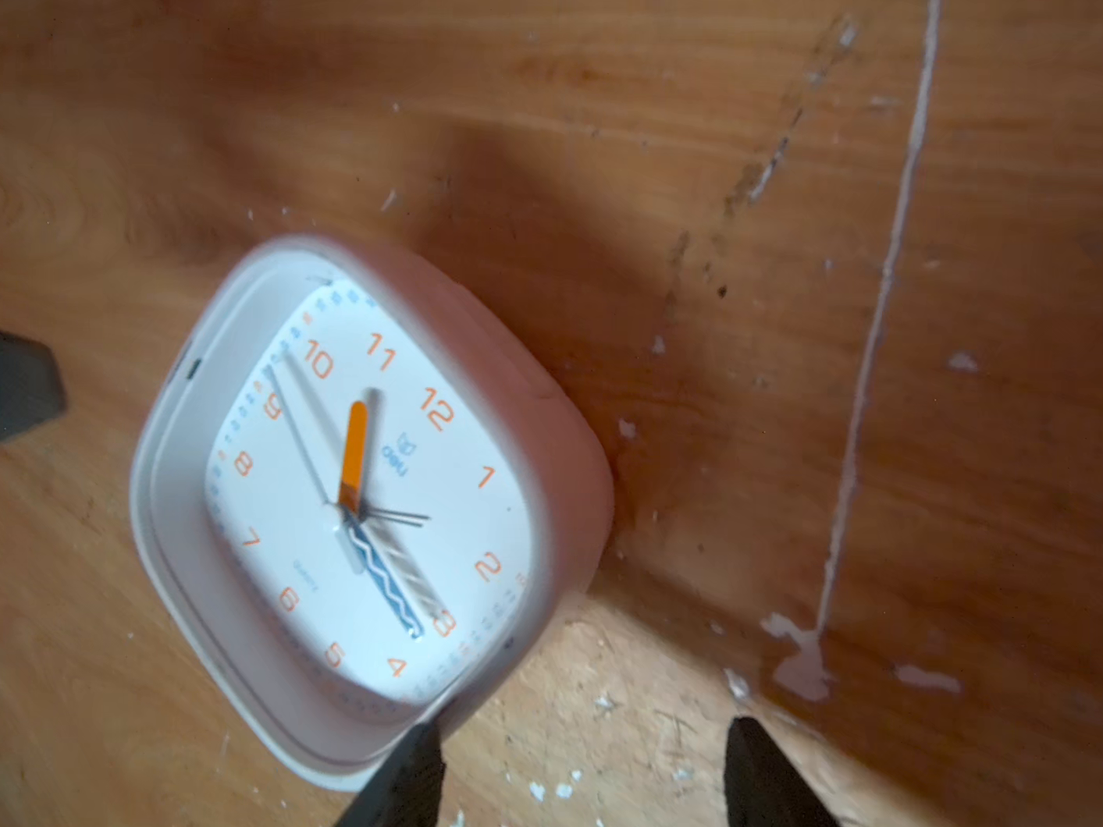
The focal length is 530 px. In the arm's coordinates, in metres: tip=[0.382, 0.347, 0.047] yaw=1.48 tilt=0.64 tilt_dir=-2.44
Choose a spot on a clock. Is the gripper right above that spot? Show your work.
Clock: pixel (371, 483)
Spot straight below the gripper: (649, 683)
Offset right in the image ≈ -0.069 m
Offset up in the image ≈ 0.042 m
Image right, in the arm's axes = (cos(yaw), sin(yaw)) = (cos(1.48), sin(1.48)) = (0.091, 0.996)
Image up, in the arm's axes = (-sin(yaw), cos(yaw)) = (-0.996, 0.091)
Move = offset right × image right + offset up × image up = -0.069 × (0.091, 0.996) + 0.042 × (-0.996, 0.091) = (-0.048, -0.065) m
Target = tip + move = (0.382, 0.347) + (-0.048, -0.065) = (0.334, 0.282) m
Length of the move = √((-0.048)² + (-0.065)²) = 0.081 m
Lined up (within 0.02 m)? 0.081 ≥ 0.02, so no
